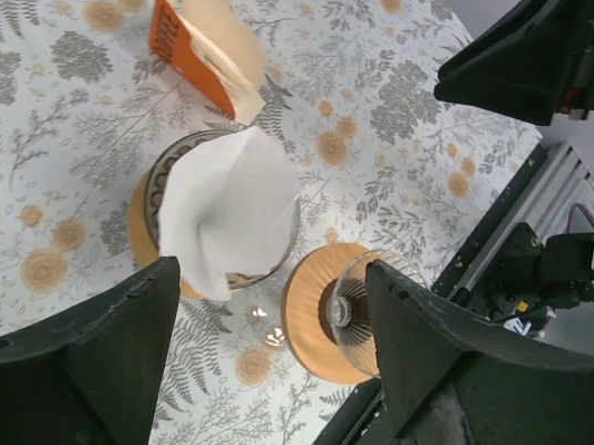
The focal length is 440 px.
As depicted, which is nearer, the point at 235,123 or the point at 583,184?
the point at 235,123

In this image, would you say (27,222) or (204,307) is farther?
(204,307)

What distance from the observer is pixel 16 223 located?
40.3 centimetres

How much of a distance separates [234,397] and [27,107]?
0.372 m

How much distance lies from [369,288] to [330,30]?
1.811ft

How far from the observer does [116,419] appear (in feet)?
0.299

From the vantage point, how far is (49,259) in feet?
1.349

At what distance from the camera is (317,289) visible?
0.371 meters

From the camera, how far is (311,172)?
1.834 feet

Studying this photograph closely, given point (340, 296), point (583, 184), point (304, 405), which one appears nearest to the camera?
point (340, 296)

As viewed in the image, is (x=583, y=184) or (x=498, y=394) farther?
(x=583, y=184)

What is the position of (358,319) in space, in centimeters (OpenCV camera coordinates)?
(5.1, 8.1, 36.7)

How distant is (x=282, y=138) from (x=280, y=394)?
30.4 centimetres

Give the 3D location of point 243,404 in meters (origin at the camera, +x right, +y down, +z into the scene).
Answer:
(-0.058, 0.197, 0.471)

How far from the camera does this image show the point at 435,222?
2.086 ft

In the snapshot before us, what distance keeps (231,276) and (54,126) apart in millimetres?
299

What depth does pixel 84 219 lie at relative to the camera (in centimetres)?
43.1

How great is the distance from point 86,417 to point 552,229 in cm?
81.5

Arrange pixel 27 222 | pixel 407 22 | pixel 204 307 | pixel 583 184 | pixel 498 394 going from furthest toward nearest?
pixel 583 184, pixel 407 22, pixel 204 307, pixel 27 222, pixel 498 394

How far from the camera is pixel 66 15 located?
45.6cm

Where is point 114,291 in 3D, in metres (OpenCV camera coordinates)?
(-0.046, 0.017, 0.107)

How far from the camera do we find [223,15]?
0.426 meters

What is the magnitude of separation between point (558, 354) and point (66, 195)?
0.452m
